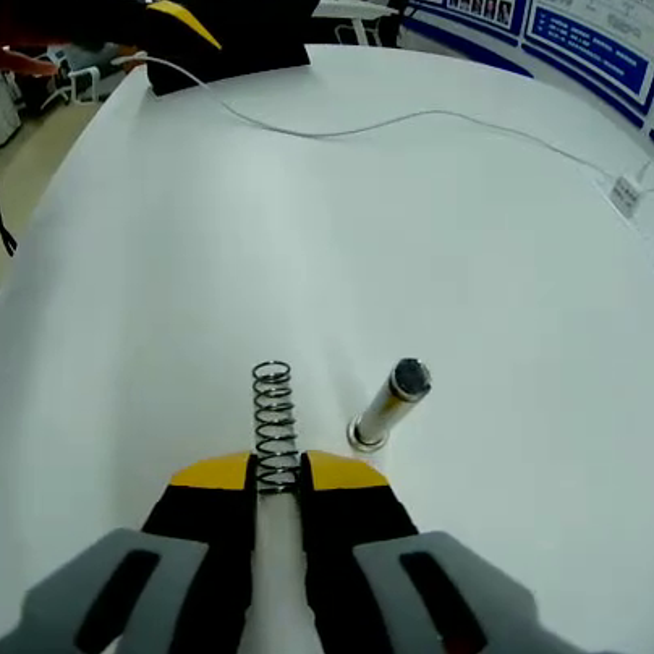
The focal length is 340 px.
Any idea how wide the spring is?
1.5 cm.
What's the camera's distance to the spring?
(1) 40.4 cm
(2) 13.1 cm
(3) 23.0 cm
2
